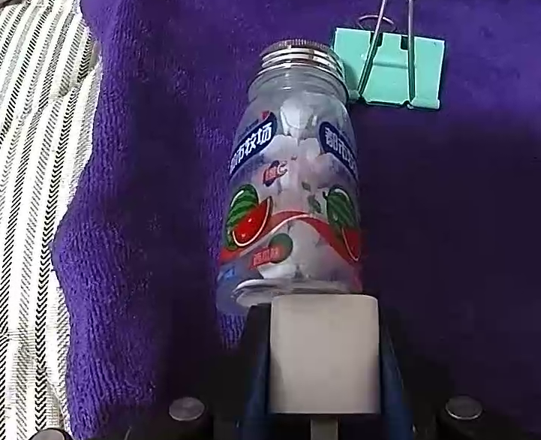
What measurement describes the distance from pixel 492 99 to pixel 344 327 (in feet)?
0.399

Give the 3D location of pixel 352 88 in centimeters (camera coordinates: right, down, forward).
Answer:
(2.9, -4.7, 16.0)

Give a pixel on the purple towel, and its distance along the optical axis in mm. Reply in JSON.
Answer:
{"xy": [517, 224], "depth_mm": 143}

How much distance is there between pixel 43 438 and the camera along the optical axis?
0.069 m

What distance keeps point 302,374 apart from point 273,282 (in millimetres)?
22

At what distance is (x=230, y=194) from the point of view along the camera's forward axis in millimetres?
124

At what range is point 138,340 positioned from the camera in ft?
0.323

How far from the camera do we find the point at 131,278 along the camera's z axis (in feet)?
0.347

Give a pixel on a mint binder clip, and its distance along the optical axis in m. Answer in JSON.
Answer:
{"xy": [393, 66], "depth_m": 0.156}

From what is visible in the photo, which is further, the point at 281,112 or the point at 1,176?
the point at 1,176

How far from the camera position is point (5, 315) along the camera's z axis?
136 mm

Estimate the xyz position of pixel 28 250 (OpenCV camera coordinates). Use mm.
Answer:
(-85, 11, 146)

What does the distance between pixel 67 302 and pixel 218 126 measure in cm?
8.1

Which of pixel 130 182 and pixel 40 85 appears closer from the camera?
pixel 130 182

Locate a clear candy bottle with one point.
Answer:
(292,171)

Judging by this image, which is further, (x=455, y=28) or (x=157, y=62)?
(x=455, y=28)

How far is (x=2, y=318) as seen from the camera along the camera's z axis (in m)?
0.135

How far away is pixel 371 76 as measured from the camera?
0.157 meters

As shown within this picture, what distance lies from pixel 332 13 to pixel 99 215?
129 millimetres

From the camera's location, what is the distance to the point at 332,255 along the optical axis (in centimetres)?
10.5
